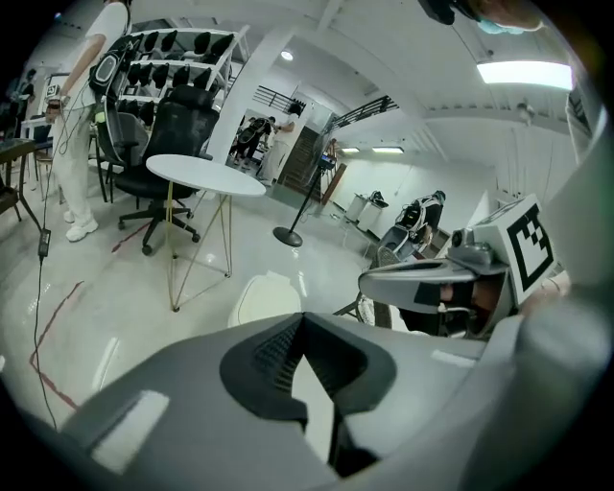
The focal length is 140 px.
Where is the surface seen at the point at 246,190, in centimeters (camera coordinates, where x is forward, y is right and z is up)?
(46.6, -19.9, 18.3)

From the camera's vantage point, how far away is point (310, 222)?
7.606ft

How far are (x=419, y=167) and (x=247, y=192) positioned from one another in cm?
409.6

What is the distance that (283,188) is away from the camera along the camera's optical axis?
3267mm

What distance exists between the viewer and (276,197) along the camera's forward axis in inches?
88.74

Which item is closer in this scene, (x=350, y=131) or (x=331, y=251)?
(x=331, y=251)

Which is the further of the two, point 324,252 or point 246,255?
point 324,252

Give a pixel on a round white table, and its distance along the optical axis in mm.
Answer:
[205, 175], 419 mm

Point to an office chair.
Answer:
(177, 135)

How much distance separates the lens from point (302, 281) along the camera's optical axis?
129.2cm

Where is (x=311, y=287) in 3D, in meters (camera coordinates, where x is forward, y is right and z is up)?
(1.280, 0.070, -0.401)

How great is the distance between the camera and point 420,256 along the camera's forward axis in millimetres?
2042

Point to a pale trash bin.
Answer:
[266,296]

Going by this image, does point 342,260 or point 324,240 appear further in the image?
point 324,240

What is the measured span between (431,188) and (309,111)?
3870mm

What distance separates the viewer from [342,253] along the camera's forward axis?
2.353 metres

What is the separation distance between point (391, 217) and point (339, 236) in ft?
5.833

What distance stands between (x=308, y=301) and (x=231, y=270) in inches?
24.97

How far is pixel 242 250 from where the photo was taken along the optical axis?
1.226 meters

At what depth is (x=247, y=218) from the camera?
1.789 meters
